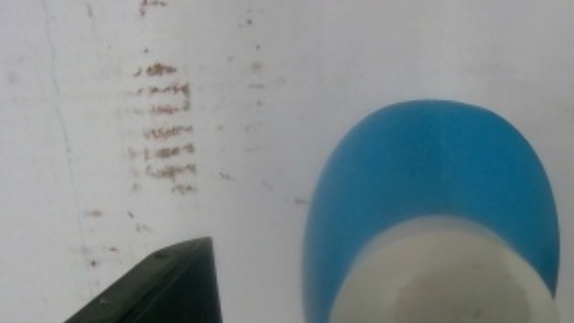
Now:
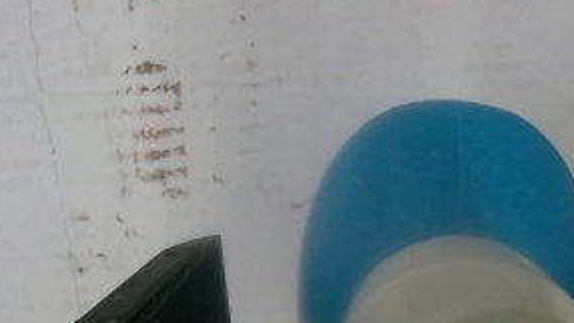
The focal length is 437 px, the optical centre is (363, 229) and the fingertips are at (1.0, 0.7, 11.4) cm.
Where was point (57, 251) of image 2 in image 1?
[71, 245]
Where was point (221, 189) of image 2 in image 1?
[228, 186]
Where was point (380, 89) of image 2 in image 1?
[378, 89]
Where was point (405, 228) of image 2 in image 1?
[392, 214]
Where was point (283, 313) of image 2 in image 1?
[286, 306]
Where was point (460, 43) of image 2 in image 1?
[456, 44]
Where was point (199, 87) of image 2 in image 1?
[207, 88]
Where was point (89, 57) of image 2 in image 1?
[103, 59]
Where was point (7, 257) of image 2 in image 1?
[23, 251]
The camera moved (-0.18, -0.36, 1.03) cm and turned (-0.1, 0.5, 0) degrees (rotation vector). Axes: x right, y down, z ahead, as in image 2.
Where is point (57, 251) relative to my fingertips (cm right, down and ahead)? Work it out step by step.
In image 1: (71, 245)
Lens distortion: small
With the camera's turn undone = (71, 245) rotated by (0.1, -0.5, 0) degrees = (65, 244)
Disparity in x = 65 - 57 = 8 px, too small to triangulate
Estimated depth ≈ 25.4 cm
Right of the camera ≈ -18.0 cm
Down from the camera ≈ 1.3 cm
From the fingertips = (right, down, depth) - fingertips = (-18.0, 1.3, 25.4) - (1.0, 0.7, 11.4) = (-19.0, 0.6, 14.0) cm
Is that point where the fingertips would close? no
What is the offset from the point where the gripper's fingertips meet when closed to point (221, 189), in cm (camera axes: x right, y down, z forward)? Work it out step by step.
In image 1: (228, 186)
Lens distortion: small
With the camera's turn undone = (228, 186) rotated by (0.1, -0.5, 0) degrees = (224, 185)
Disparity in y = 185 - 189 = -4 px, too small to triangulate
Estimated depth ≈ 24.0 cm
Right of the camera = (x - centre x) · depth / focal length = (221 - 363) · 24.0 / 437 = -7.8 cm
Down from the camera = (y - centre y) · depth / focal length = (189 - 229) · 24.0 / 437 = -2.2 cm
From the fingertips = (right, down, depth) - fingertips = (-7.8, -2.2, 24.0) - (1.0, 0.7, 11.4) = (-8.8, -2.9, 12.6) cm
Is that point where the fingertips would close? no
